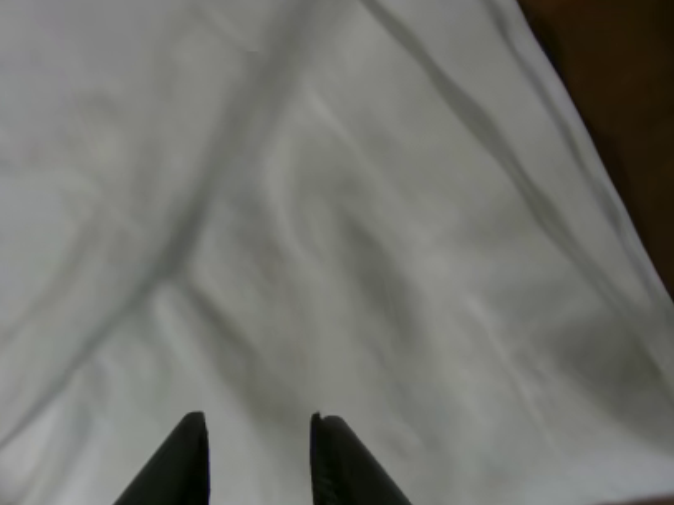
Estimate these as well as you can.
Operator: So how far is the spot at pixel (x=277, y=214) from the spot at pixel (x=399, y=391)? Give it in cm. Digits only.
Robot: 5.7
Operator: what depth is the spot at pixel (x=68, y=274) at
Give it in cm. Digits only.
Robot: 18.7
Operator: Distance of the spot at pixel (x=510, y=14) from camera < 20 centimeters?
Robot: Yes.
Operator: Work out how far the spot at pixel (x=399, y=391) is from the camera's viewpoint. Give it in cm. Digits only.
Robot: 14.5
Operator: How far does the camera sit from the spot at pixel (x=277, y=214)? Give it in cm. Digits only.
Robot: 14.6
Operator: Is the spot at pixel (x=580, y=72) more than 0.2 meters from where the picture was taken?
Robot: No.
